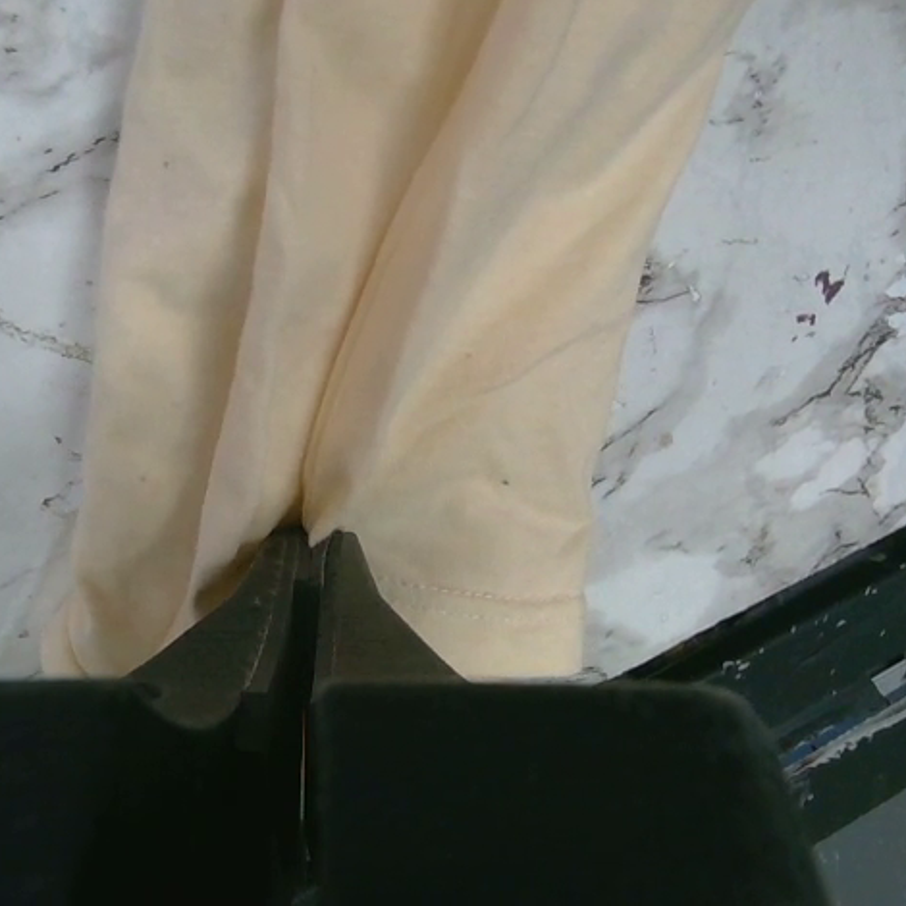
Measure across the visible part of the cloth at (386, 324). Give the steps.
Real size ≈ 9.8 cm
Endpoints: (102, 276), (617, 364)
Apparent size = √((617 - 102)² + (364 - 276)²) = 522 px
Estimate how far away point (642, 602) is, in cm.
20.4
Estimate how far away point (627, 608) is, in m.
0.203
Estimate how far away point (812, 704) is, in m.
0.259
